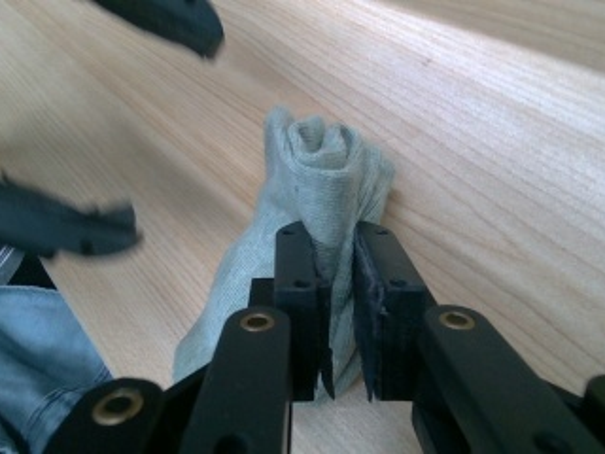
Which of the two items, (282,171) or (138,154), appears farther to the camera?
(138,154)

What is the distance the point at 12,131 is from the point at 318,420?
23.3cm

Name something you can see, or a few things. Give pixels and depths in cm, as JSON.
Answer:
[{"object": "grey rolled sock", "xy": [326, 178], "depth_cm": 9.2}]

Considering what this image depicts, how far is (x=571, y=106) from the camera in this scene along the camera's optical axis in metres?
0.117

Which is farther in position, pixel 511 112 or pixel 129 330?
pixel 129 330

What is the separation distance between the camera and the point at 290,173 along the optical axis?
3.78 inches

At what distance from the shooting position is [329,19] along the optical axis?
0.161 metres

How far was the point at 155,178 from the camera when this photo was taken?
0.175 m

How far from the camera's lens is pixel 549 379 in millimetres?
101

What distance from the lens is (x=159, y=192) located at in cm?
17.2

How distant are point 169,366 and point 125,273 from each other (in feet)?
0.147

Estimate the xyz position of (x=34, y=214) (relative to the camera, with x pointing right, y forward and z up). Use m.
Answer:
(-0.060, 0.090, 0.003)

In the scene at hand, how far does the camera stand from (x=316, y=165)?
0.309 ft

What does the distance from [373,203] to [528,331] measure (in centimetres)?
5.3

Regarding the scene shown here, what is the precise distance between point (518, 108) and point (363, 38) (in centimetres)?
6.1

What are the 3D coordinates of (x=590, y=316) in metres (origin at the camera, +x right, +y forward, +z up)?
(0.071, 0.102, -0.022)

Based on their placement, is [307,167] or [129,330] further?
[129,330]

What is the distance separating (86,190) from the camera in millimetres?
192
